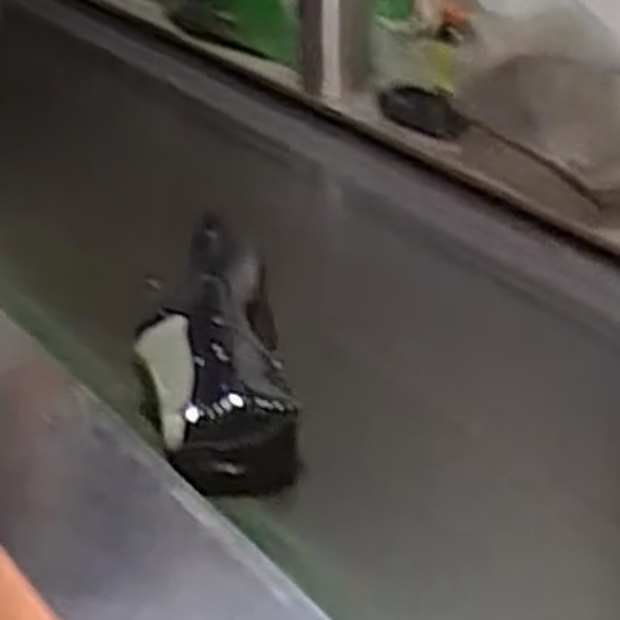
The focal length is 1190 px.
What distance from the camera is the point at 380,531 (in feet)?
2.591

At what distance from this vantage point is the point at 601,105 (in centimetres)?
121.3

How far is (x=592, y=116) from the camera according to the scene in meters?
1.218

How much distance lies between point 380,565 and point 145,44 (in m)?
0.991

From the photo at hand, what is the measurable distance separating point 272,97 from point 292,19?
9.4 centimetres

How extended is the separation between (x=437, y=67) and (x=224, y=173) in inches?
10.50

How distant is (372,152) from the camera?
1.273 metres

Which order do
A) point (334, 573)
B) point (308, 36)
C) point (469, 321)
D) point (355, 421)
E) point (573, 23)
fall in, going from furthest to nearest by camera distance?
point (308, 36), point (573, 23), point (469, 321), point (355, 421), point (334, 573)

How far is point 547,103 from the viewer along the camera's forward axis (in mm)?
1228

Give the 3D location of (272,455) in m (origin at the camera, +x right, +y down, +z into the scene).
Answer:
(-0.025, 0.097, 0.786)

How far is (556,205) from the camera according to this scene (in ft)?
3.597

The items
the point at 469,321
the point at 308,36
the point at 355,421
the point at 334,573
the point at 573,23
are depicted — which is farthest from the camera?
the point at 308,36

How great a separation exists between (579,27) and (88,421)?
2.145 ft

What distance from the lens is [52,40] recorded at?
155.6 cm

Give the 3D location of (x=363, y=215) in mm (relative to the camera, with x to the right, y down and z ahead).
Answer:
(51, -92, 1169)

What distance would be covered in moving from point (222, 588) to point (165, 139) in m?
0.771

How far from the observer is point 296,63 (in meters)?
1.347

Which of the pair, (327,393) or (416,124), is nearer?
(327,393)

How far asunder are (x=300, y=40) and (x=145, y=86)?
0.208 metres

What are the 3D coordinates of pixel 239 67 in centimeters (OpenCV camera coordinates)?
(-8.3, -28.6, 142.6)

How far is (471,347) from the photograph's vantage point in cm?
101.5

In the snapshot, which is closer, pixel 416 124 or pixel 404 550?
pixel 404 550
